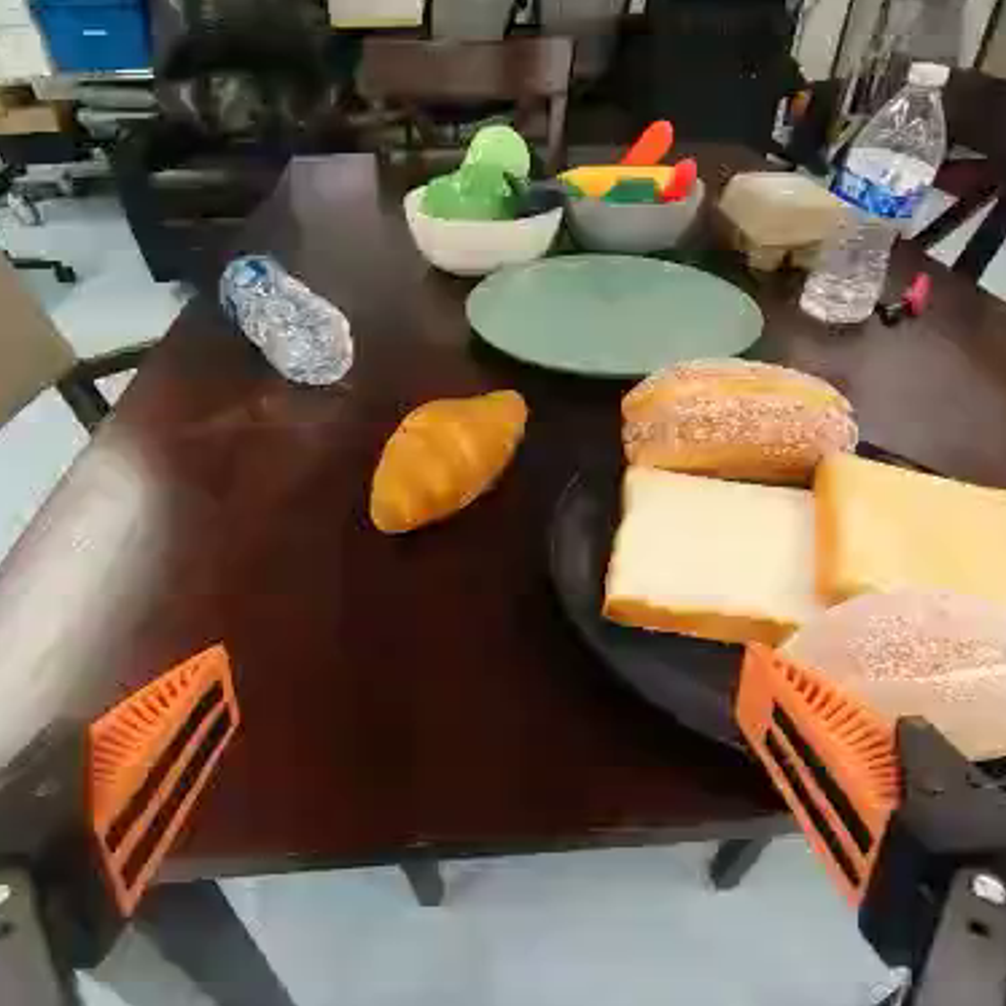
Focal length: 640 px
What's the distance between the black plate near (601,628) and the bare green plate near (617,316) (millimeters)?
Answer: Approximately 363 millimeters
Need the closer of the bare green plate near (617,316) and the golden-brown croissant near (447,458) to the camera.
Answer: The golden-brown croissant
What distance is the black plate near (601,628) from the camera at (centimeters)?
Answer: Approximately 30.0 centimeters
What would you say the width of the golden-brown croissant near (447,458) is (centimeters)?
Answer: Approximately 6.4 centimeters
